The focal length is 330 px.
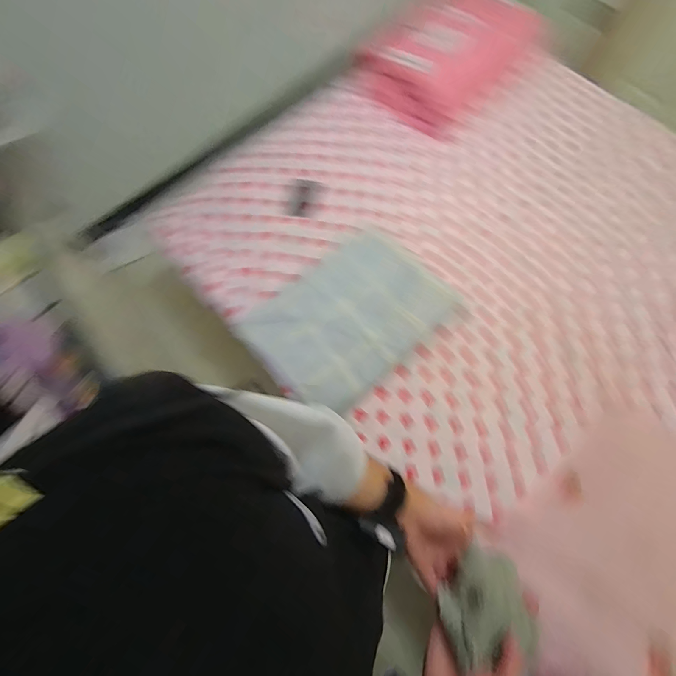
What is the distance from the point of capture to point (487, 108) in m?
1.440

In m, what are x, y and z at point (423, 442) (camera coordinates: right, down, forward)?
(0.273, 0.333, 1.058)

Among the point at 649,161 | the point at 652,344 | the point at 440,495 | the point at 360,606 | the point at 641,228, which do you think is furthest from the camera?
the point at 649,161

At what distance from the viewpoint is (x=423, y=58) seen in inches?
56.80

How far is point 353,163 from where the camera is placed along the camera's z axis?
1.412 m

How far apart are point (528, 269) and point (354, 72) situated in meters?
1.108

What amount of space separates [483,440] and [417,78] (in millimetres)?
1519

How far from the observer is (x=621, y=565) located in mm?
875

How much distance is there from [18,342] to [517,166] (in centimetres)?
188.4

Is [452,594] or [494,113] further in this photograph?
[494,113]

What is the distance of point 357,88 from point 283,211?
0.669 metres

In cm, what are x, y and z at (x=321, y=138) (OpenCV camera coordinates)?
(-7.1, -84.0, 140.3)

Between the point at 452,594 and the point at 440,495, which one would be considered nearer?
the point at 452,594

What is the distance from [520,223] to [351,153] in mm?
745

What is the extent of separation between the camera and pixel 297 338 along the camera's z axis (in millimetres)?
1097

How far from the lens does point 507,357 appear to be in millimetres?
1126

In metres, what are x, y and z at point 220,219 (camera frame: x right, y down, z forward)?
(-0.452, -0.455, 1.280)

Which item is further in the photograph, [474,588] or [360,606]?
[360,606]

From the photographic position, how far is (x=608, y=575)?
876mm

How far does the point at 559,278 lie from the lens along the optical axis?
1.212 metres

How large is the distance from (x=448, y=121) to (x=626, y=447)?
4.602ft

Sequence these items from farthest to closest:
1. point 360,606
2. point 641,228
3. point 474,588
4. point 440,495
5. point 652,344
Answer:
1. point 641,228
2. point 652,344
3. point 440,495
4. point 360,606
5. point 474,588

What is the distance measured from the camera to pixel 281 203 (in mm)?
1308
